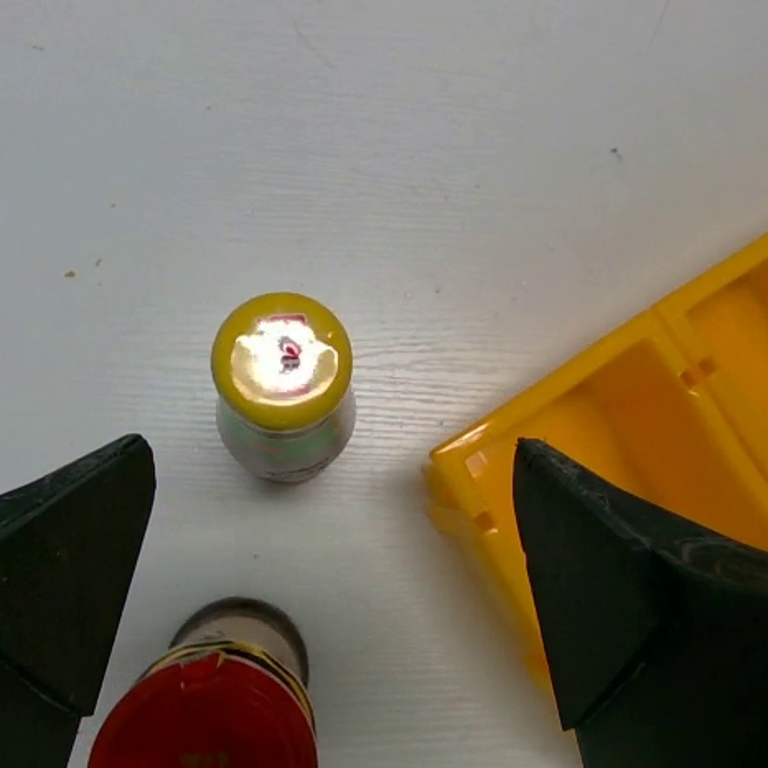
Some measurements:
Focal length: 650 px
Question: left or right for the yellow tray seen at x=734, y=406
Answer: right

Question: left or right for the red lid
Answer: left

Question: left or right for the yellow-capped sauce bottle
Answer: left

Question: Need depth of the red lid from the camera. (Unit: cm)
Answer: 18.3

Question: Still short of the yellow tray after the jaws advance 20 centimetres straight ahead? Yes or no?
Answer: No

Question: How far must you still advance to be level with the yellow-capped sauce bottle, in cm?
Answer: 1.7

